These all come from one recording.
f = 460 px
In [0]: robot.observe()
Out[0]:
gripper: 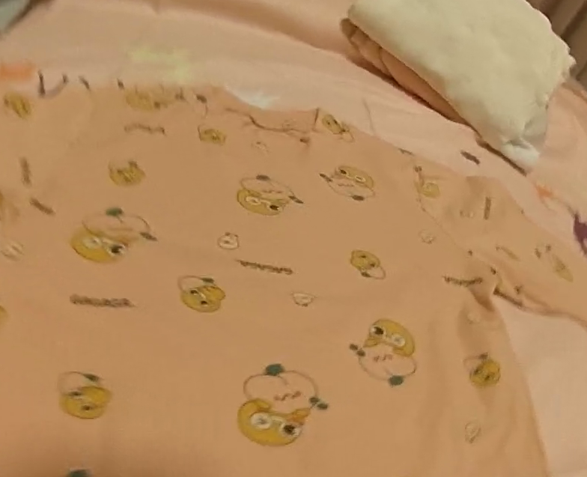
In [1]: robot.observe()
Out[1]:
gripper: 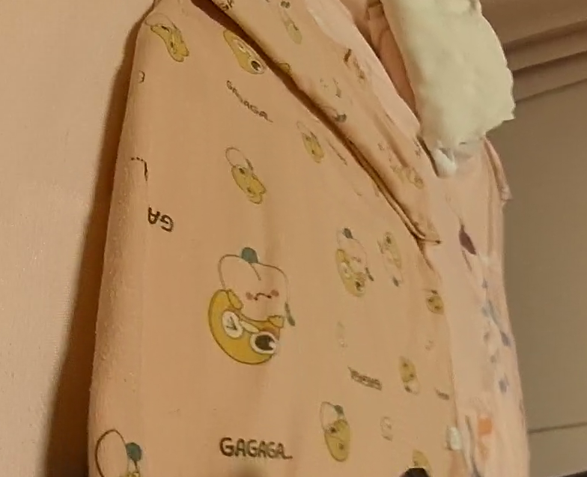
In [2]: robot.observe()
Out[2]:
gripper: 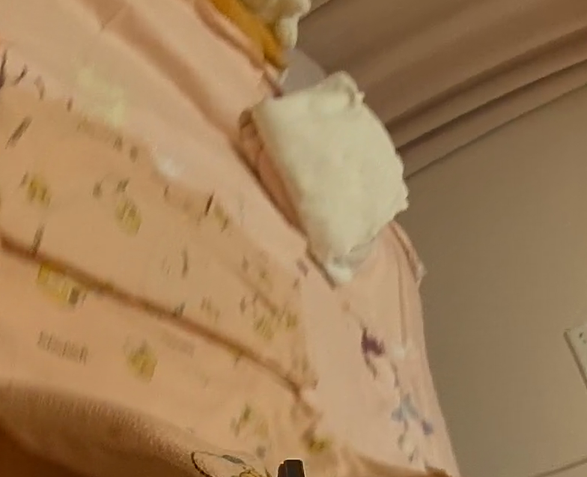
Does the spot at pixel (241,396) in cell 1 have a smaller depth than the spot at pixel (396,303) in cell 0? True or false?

true

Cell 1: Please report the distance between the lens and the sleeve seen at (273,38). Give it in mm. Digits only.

279

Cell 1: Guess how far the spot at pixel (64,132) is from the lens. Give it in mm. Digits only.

118

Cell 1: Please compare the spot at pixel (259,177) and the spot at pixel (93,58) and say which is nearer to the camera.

spot at pixel (93,58)

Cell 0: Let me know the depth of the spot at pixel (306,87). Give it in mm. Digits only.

474

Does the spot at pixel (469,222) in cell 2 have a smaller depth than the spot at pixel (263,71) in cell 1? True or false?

false

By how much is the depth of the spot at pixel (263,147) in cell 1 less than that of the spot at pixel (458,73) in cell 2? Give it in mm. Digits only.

1335

